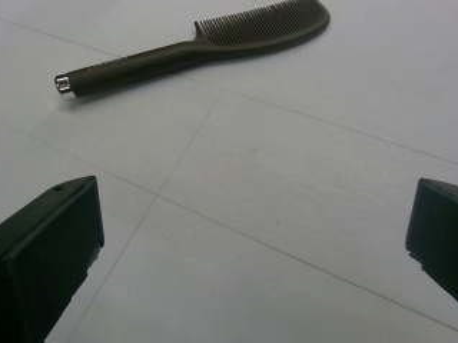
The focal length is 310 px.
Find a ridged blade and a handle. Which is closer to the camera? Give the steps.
Ridged blade: at (259, 25), depth ≈ 24.7 cm
Handle: at (125, 72), depth ≈ 22.4 cm
Compare the depths: 22.4 < 24.7
Closer to the camera: handle
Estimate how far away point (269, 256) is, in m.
0.171
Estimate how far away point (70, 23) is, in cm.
28.1
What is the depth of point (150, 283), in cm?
17.0
